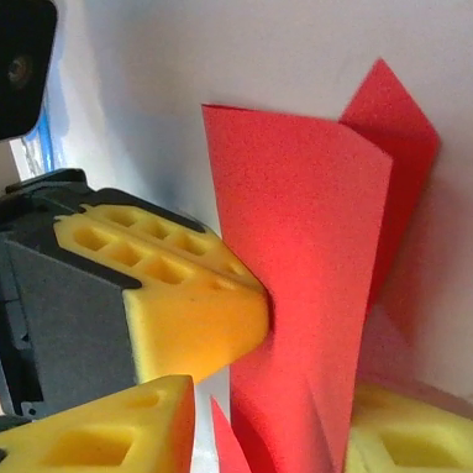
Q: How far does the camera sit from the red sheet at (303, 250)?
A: 10.9 centimeters.
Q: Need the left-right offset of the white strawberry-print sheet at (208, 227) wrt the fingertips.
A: I can't see the white strawberry-print sheet here.
